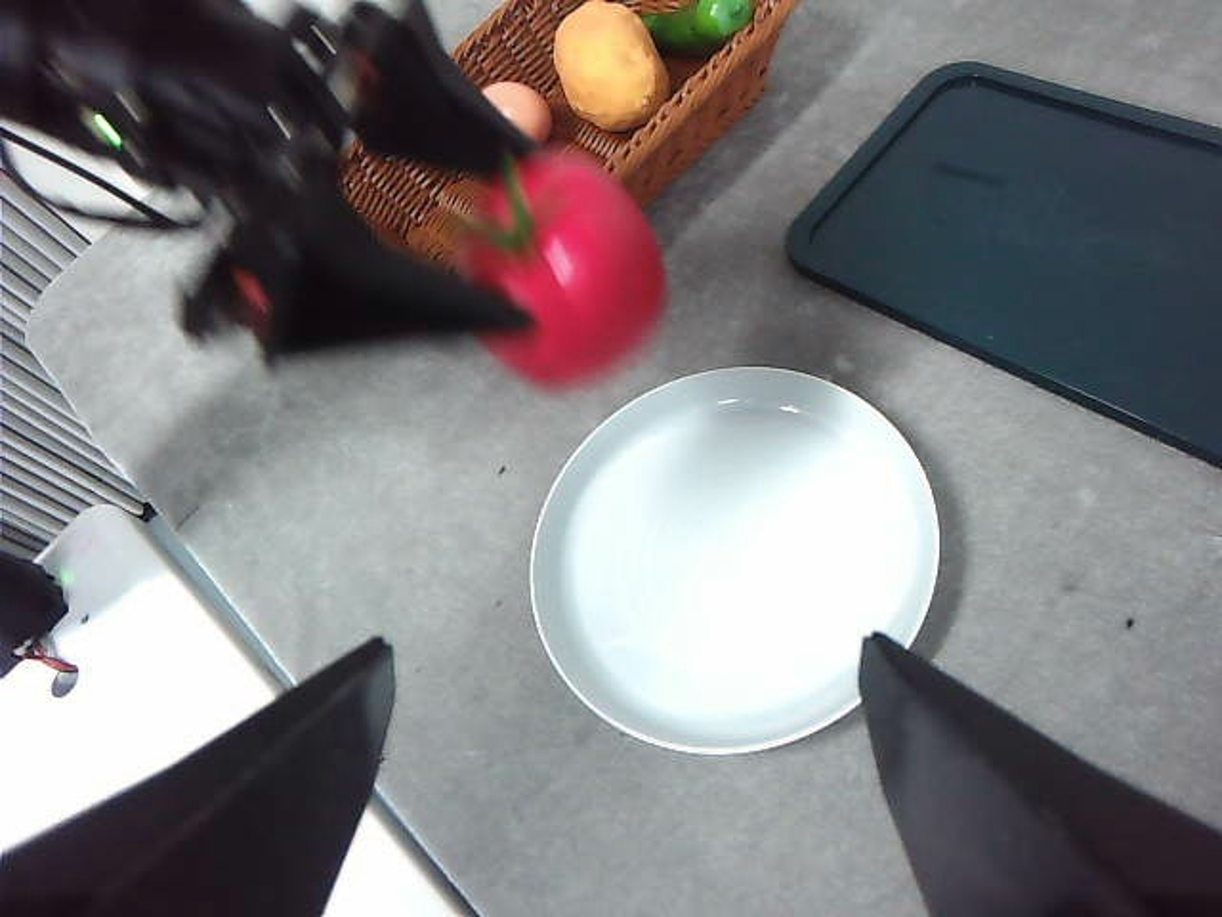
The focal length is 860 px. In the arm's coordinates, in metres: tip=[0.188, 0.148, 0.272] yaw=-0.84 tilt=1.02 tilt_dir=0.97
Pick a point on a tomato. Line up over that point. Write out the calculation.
Tomato: pixel (575, 268)
Spot straight below the gripper: (862, 900)
Gap right in the picture: about -0.039 m
Gap up in the picture: about 0.152 m
Picture right, in the arm's axes = (cos(yaw), sin(yaw)) = (cos(-0.84), sin(-0.84)) = (0.667, -0.745)
Picture up, in the arm's axes = (-sin(yaw), cos(yaw)) = (0.745, 0.667)
Move = gap right * picture right + gap up * picture up = -0.039 * (0.667, -0.745) + 0.152 * (0.745, 0.667) = (0.087, 0.130) m
New position = tip + move = (0.188, 0.148) + (0.087, 0.130) = (0.275, 0.278) m
Length of the move = sqrt(0.087^2 + 0.130^2) = 0.156 m
Lined up already (within 0.02 m)? 0.156 >= 0.02, so no
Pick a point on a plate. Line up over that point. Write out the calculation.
Plate: pixel (736, 554)
Spot straight below the gripper: (862, 900)
Gap right in the picture: about -0.033 m
Gap up in the picture: about 0.141 m
Picture right, in the arm's axes = (cos(yaw), sin(yaw)) = (cos(-0.84), sin(-0.84)) = (0.667, -0.745)
Picture up, in the arm's axes = (-sin(yaw), cos(yaw)) = (0.745, 0.667)
Move = gap right * picture right + gap up * picture up = -0.033 * (0.667, -0.745) + 0.141 * (0.745, 0.667) = (0.083, 0.119) m
New position = tip + move = (0.188, 0.148) + (0.083, 0.119) = (0.271, 0.267) m
Length of the move = sqrt(0.083^2 + 0.119^2) = 0.145 m
Lined up already (within 0.02 m)? 0.145 >= 0.02, so no
